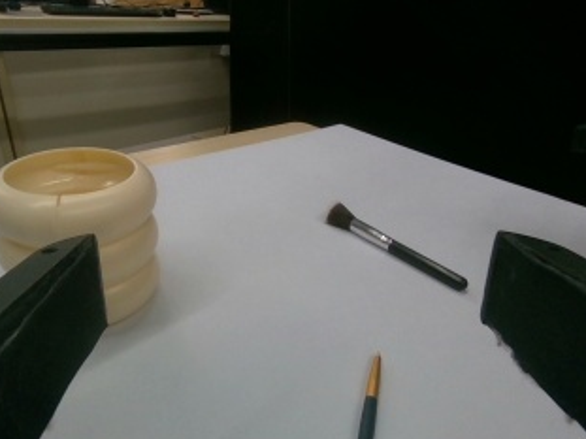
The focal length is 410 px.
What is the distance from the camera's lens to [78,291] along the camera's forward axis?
76 mm

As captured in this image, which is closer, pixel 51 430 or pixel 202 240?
pixel 51 430

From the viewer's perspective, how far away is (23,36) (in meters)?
0.922

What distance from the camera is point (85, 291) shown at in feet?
0.257

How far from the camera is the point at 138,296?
271mm

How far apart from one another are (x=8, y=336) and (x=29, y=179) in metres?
0.246

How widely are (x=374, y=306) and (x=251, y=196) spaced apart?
0.653 feet

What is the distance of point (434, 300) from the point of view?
1.119 ft

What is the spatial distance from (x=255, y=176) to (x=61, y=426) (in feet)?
1.186

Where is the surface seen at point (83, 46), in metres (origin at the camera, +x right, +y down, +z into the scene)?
(-0.559, -0.464, 1.040)

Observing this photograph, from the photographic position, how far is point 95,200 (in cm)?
22.2

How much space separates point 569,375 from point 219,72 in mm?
1991

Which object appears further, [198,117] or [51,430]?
[198,117]

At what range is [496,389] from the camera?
26.9 centimetres

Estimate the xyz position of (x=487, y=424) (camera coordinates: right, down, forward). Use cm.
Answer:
(11.1, 11.8, 24.5)

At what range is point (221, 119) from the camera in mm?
2011

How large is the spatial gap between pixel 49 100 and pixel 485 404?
1.580 metres

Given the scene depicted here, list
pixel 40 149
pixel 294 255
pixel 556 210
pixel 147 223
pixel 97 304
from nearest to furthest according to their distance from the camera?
pixel 97 304 < pixel 147 223 < pixel 294 255 < pixel 556 210 < pixel 40 149

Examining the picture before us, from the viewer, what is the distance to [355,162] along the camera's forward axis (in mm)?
593

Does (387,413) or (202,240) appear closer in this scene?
(387,413)

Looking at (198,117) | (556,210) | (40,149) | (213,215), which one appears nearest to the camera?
(213,215)

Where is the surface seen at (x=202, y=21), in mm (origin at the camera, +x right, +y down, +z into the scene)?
(-372, -809, 1640)

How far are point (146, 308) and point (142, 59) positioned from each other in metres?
1.551
